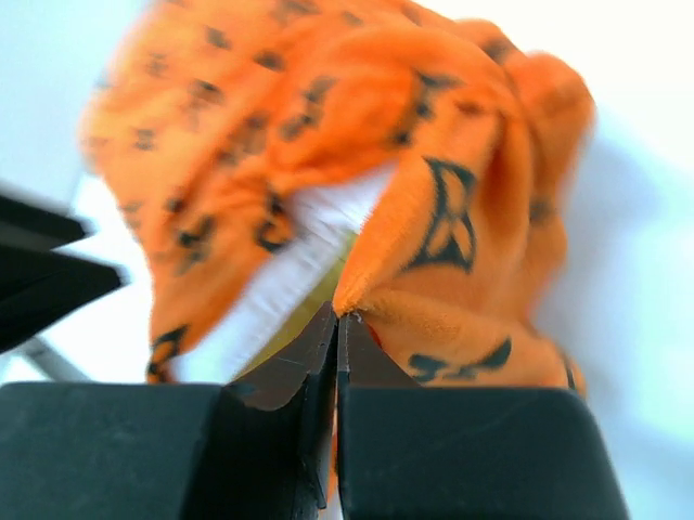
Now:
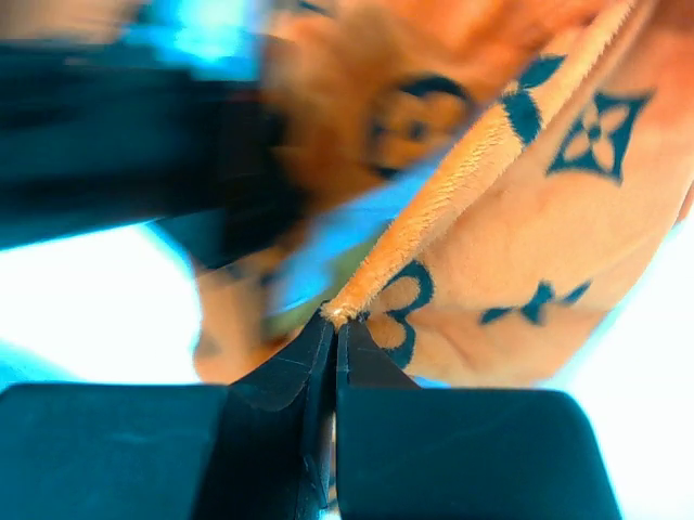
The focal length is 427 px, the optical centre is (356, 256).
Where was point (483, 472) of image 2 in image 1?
on the gripper
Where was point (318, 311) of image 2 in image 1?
on the gripper
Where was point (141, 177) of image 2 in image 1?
moved
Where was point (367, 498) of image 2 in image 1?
on the gripper
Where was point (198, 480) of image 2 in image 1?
on the gripper
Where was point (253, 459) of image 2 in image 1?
on the gripper
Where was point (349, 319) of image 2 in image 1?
on the gripper
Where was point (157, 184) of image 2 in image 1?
moved
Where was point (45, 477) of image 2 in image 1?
on the gripper
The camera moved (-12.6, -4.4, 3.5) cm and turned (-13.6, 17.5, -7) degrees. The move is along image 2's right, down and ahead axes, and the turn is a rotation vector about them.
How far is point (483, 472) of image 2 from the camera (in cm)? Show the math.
In image 1: it moves with the camera, so can't triangulate
Depth by eye ≈ 3.0 cm
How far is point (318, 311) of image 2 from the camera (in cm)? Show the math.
In image 1: it moves with the camera, so can't triangulate
Depth by eye ≈ 13.1 cm
